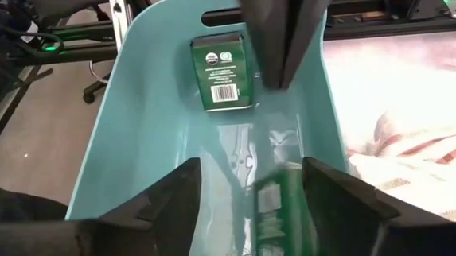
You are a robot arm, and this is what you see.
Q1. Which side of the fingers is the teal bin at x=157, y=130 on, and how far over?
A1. 9.6 cm to the left

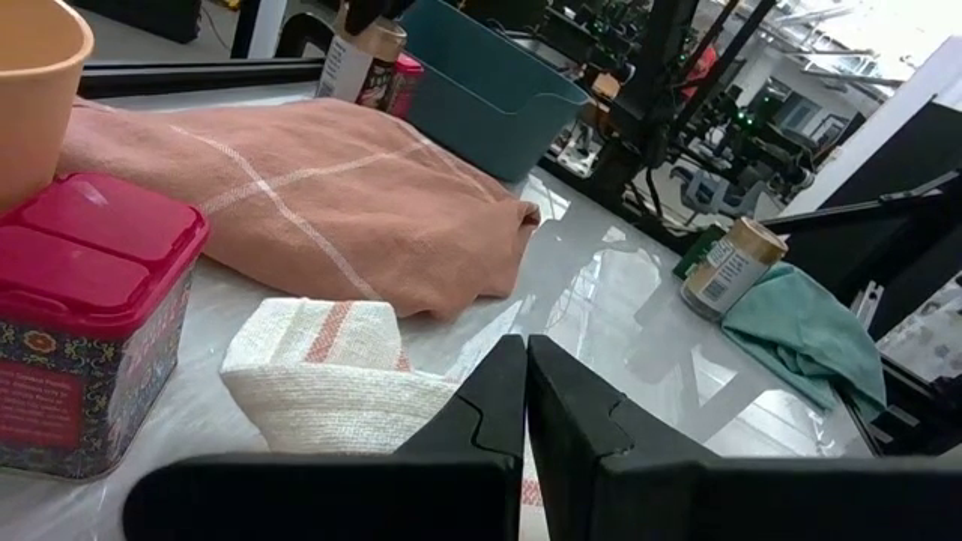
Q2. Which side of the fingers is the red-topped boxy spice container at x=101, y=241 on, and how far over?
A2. 12.5 cm to the left

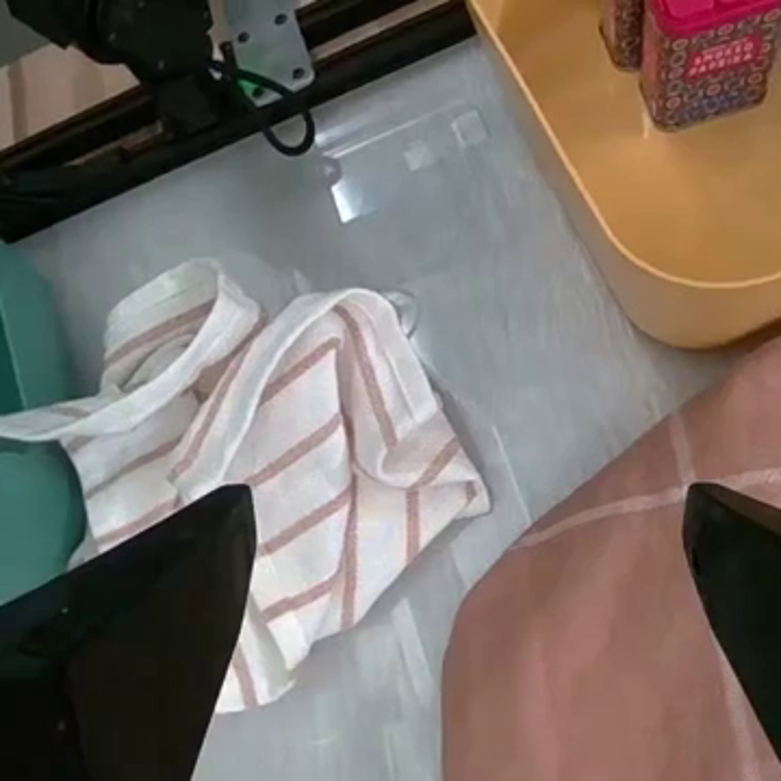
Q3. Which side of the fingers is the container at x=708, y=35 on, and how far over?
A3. 14.1 cm to the right

